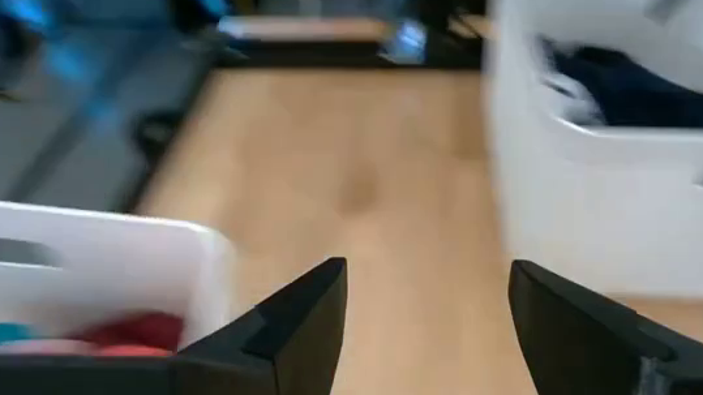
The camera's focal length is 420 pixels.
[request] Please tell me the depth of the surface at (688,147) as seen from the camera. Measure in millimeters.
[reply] approximately 238 millimeters
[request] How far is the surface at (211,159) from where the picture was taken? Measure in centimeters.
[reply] approximately 58.4 centimeters
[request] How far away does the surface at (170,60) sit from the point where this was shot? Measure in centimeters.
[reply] approximately 261.7 centimeters
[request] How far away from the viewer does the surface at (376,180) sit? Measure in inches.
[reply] approximately 20.9 inches
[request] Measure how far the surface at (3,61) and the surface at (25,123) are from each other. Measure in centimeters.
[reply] approximately 75.7 centimeters
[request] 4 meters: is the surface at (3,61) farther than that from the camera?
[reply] no
